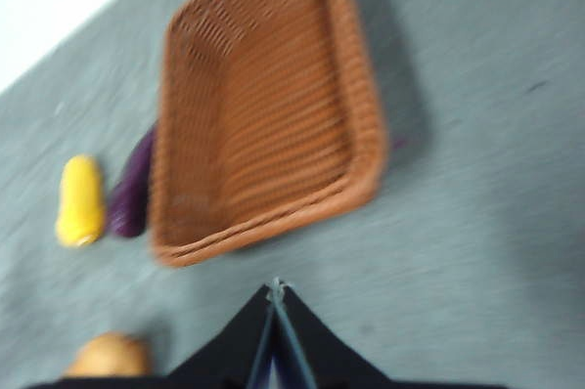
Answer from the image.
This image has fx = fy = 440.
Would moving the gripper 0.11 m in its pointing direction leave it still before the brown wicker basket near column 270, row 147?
Yes
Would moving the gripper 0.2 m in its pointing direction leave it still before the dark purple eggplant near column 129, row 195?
Yes
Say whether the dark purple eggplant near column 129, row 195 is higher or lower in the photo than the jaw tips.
Higher
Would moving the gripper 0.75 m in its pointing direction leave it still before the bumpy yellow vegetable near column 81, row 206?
No
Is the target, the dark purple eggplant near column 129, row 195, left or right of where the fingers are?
left
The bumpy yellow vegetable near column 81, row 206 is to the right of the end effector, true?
No
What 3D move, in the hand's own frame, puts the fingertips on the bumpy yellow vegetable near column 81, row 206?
Left 0.217 m / down 0.101 m / forward 0.342 m
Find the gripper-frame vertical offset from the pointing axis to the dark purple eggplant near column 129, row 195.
Down 0.072 m
